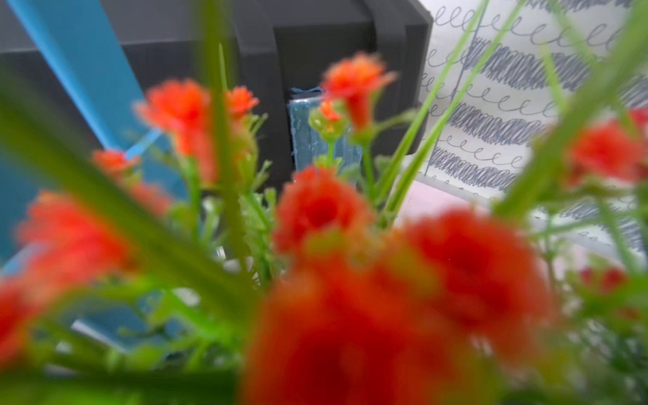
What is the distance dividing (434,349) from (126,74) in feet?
0.409

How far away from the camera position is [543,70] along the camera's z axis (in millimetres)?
206

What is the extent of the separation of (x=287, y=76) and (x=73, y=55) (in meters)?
0.081

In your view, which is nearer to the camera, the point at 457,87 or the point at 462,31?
the point at 462,31

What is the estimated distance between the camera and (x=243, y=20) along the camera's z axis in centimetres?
11.1

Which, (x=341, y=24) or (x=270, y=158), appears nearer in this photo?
(x=341, y=24)

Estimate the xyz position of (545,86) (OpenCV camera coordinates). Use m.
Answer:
(0.194, -0.096, 0.211)

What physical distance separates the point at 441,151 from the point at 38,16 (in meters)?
0.313

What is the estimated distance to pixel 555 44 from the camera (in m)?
0.193

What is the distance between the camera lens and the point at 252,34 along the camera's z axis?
11.1 centimetres

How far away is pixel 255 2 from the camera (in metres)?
0.114

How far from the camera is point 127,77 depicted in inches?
3.58

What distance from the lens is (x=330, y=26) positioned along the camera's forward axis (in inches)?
4.69

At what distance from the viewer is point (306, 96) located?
0.431 ft

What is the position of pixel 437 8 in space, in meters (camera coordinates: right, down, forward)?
(0.104, -0.166, 0.218)

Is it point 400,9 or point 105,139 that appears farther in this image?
point 400,9

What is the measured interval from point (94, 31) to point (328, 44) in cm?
9.3

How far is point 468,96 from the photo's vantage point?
9.65 inches

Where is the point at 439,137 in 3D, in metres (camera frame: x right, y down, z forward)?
(0.134, -0.071, 0.281)

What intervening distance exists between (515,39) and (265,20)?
218 mm

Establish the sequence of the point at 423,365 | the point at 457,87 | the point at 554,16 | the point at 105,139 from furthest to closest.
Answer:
the point at 457,87
the point at 554,16
the point at 105,139
the point at 423,365

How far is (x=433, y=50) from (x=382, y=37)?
14.6 cm

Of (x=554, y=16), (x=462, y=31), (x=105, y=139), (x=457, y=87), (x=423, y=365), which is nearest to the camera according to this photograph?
(x=423, y=365)
